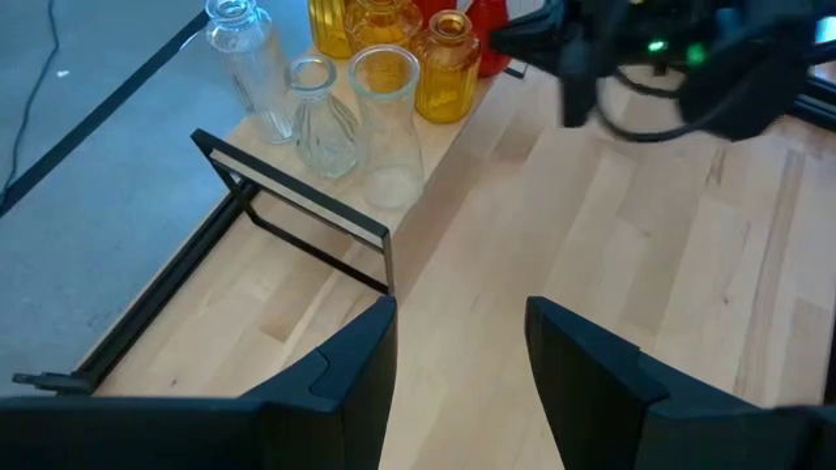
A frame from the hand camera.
Query: How far ahead along the tool axis is the red vase at 491,65 from the TCP?
A: 38 centimeters
B: 132 centimeters
C: 87 centimeters
D: 58 centimeters
Result: A
Query: How far are the tips of the gripper jaws from the yellow vase at 446,45?
A: 15 centimeters
B: 32 centimeters
Result: B
Query: How far left/right must the TCP travel to sit in line with the red vase at 491,65?
A: right by 6 centimeters
B: left by 6 centimeters
Result: A
Query: Teleop question: on the wrist feed, do I drive up or down to aim at the red vase at 491,65?
A: down
B: up
Result: B
